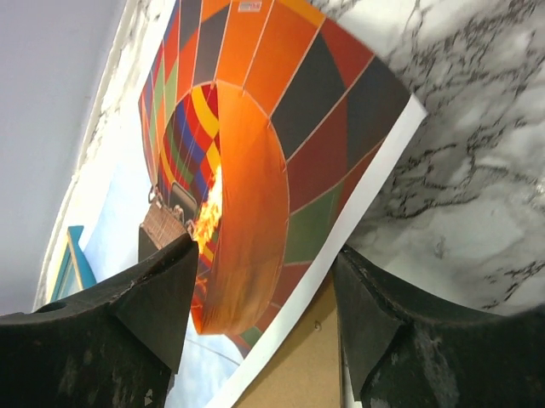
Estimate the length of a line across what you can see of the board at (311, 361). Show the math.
True size ≈ 4.1 cm
Endpoints: (284, 342), (340, 382)
Size in the image = √((340 - 284)² + (382 - 342)²) = 69 px
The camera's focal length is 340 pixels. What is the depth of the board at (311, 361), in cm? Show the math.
Depth = focal length × true size / size in the image = 340 × 4.1 / 69 = 20.2 cm
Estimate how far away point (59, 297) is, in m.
0.559
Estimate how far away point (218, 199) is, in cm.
24.5
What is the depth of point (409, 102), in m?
0.142
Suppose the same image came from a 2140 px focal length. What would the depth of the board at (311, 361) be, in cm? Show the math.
Depth = focal length × true size / size in the image = 2140 × 4.1 / 69 = 127.2 cm
